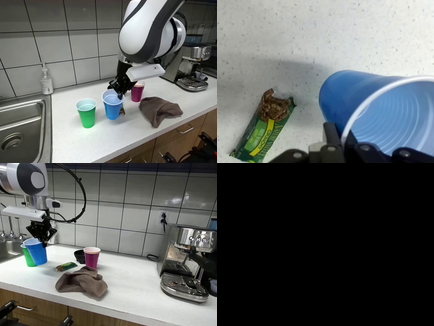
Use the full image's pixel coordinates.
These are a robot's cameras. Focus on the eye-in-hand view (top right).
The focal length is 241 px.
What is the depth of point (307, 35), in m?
0.282
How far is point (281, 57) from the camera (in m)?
0.294
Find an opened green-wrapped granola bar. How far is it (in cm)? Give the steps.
Location: (263, 128)
Edges: (250, 120), (278, 135)
Size in the image = √((278 − 250)² + (135 − 120)²) = 32 px
Physical size ≈ 4.3 cm
Distance = focal length × physical size / size in the image = 241 × 4.3 / 32 = 32.4 cm
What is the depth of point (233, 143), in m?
0.357
